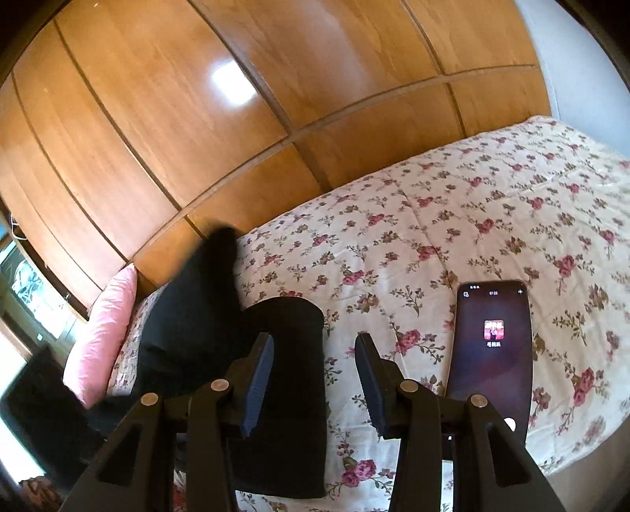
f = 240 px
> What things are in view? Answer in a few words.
Phone, floral sheet, black cloth-like item, pink pillow, brown panels, gripper jaws
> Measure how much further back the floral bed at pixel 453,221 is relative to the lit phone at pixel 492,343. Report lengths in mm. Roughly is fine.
126 millimeters
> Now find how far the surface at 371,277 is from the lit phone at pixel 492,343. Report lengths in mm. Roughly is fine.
164 millimeters
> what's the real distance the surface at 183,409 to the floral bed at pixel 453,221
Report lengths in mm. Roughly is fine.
337 millimeters
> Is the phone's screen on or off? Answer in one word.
On
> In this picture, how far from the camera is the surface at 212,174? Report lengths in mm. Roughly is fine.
533 millimeters
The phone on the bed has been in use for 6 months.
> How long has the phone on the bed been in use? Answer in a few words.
6 months
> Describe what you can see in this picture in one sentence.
Black gripper jaws reach over a bed with a floral sheet, where a phone lies near a black cloth-like item, with a pink pillow and a brown panelled surface behind.
